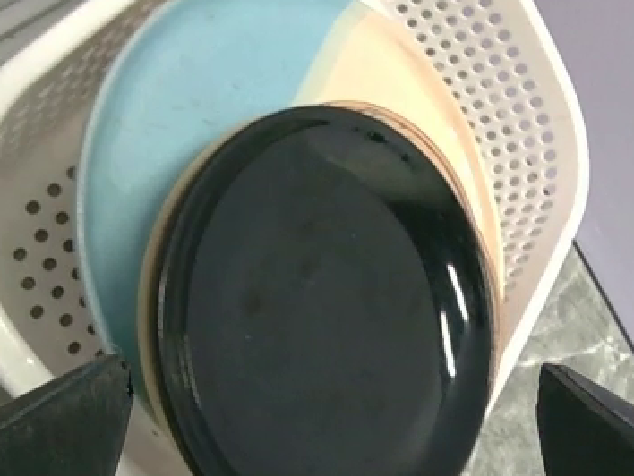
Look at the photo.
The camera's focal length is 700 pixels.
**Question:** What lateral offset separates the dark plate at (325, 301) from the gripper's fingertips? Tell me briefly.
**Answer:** About 0.7 cm left.

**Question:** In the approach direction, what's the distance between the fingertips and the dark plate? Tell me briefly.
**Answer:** Roughly 6.4 cm.

